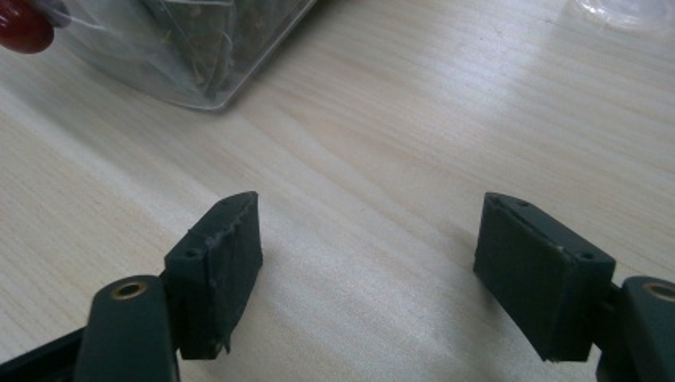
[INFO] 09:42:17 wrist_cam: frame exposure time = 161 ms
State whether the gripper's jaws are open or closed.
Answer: Open, with nothing between them
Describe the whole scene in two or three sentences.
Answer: Two dark gripper jaws reach in from the bottom of the view over a pale wood-grain surface. A clear plastic container with something dark inside sits at the upper left, next to a glossy red rounded object. Part of another clear item shows at the top right corner.
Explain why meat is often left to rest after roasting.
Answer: Resting lets the juices settle back through the meat, so fewer run out when it is carved.
How far does the camera sit from the surface at (551, 83)?
Answer: Around 14.5 cm.
Could you estimate how far the red knob at (24, 27) is from the camera?
Answer: Around 11.1 cm.
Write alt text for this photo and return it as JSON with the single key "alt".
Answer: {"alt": "Dark gripper jaws above a light wood-grain surface, with a clear plastic container at the upper left"}
Say the depth of the surface at (269, 96).
Answer: Around 14.1 cm.
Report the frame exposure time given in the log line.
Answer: 161 ms
